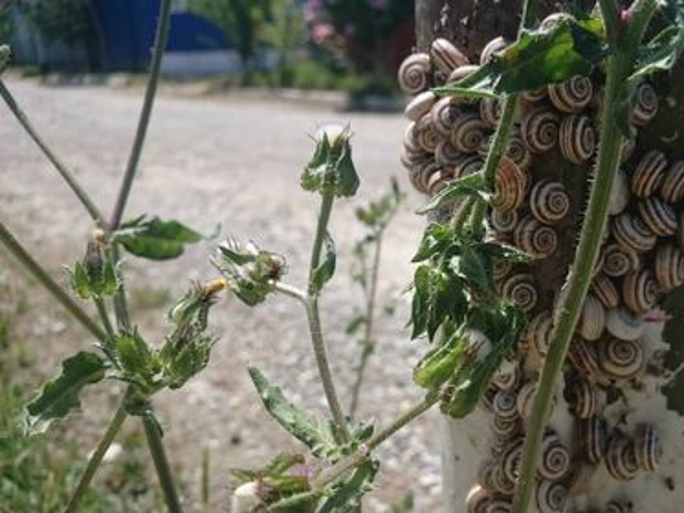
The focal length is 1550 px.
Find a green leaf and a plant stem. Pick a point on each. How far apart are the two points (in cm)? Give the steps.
Green leaf: pixel (536, 61), depth: about 36.3 cm
Plant stem: pixel (96, 460), depth: about 46.2 cm
Gap across the image: about 16.5 cm
Depth gap = 46.2 - 36.3 = 9.9 cm
Straight-line distance = sqrt(gap across the image^2 + depth gap^2) = sqrt(16.5^2 + 9.9^2) = 19.2 cm
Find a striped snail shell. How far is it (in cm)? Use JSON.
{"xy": [508, 185], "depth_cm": 44.9}
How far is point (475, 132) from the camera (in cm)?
45.8
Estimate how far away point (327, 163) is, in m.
0.460
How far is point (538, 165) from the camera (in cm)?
45.7
